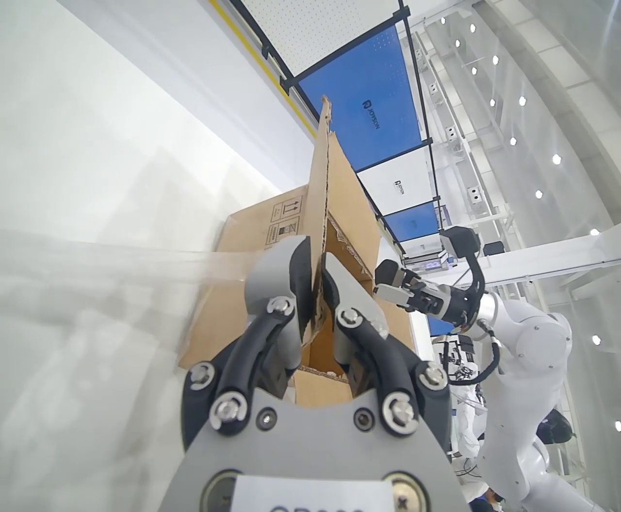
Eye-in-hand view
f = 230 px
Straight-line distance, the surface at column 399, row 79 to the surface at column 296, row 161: 1.3 metres.
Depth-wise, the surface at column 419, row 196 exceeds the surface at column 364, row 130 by 1.2 metres.
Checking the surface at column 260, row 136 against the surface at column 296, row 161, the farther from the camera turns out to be the surface at column 296, row 161.
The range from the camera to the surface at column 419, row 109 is 2.4 metres.
